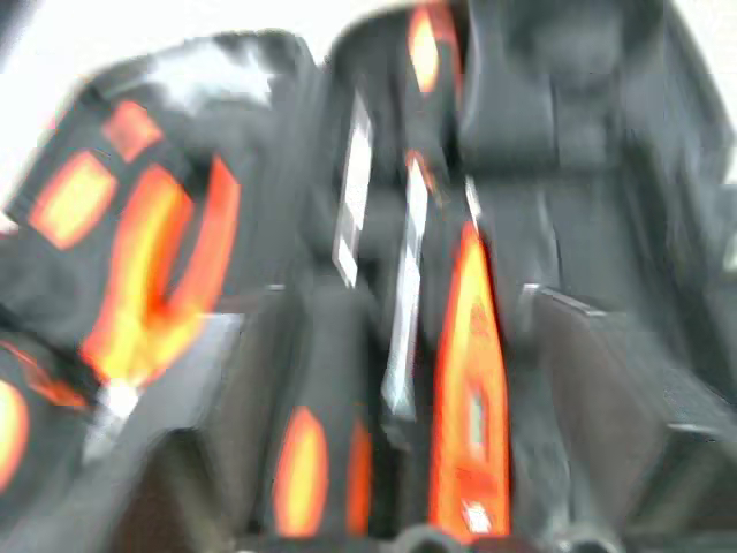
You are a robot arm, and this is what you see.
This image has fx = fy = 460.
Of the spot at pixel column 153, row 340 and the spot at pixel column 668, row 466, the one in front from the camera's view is the spot at pixel column 668, row 466.
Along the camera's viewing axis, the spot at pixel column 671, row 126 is 13.8cm out.
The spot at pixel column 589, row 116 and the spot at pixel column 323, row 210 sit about 9.7cm from each other.
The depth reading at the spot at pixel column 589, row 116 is 15.5cm.
